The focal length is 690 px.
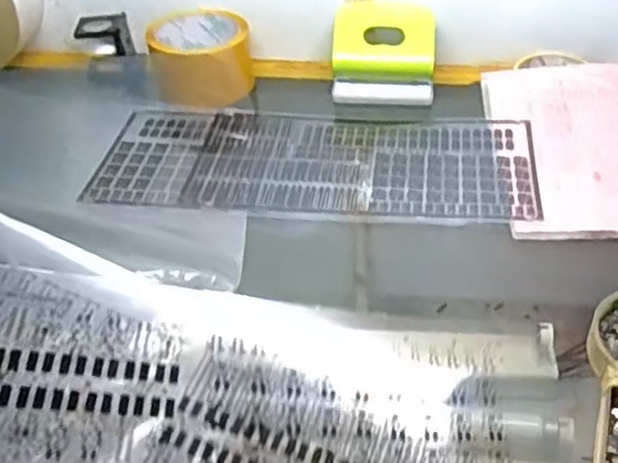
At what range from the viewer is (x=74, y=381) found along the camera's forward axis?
279 mm

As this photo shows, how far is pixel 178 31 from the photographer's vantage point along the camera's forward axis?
72.7 centimetres

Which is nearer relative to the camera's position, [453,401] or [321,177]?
[453,401]

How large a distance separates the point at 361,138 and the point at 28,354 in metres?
0.418

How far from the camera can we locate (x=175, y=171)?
61.8 centimetres

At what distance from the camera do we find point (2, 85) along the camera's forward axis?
747 mm

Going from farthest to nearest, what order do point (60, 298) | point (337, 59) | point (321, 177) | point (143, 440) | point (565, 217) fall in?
point (337, 59), point (321, 177), point (565, 217), point (60, 298), point (143, 440)

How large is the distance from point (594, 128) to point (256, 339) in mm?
446

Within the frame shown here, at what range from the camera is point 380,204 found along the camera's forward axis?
0.563 metres

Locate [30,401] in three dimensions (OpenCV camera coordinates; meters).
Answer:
(-0.101, 0.063, 0.271)

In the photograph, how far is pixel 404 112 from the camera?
0.721m

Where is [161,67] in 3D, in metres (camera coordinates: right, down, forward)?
(-0.135, -0.155, 0.698)

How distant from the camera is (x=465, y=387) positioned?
1.016ft

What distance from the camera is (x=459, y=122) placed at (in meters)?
0.650

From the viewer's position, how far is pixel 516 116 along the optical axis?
639mm

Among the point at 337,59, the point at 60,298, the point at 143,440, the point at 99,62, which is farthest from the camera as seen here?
the point at 99,62

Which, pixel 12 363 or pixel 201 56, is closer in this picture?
pixel 12 363

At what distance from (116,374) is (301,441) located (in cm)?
7.8

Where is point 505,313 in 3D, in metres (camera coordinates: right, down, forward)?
(0.204, 0.085, 0.691)

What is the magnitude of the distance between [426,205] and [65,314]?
33.0cm

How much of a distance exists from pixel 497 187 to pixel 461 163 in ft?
0.149

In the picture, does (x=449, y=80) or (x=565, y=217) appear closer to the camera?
(x=565, y=217)

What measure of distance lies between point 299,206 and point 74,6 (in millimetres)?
384
